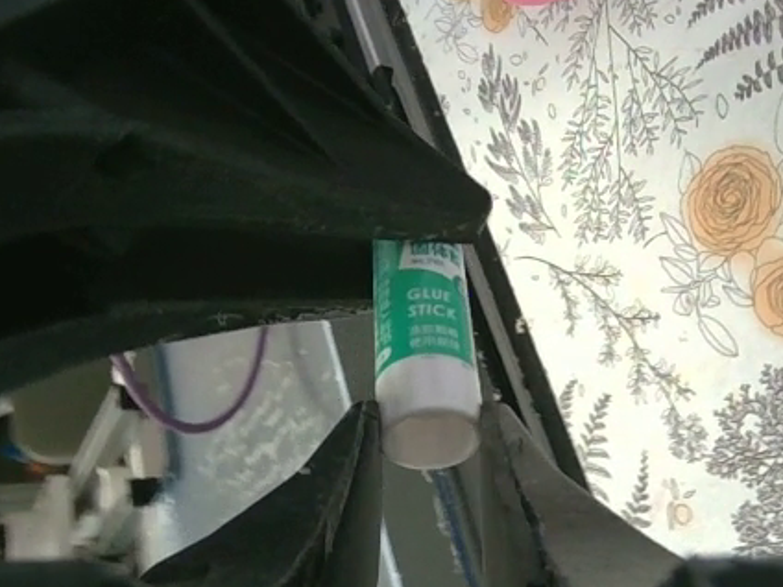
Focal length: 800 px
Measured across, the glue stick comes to 1.8 centimetres.
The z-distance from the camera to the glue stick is 14.4 centimetres.
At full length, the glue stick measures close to 4.6 centimetres.
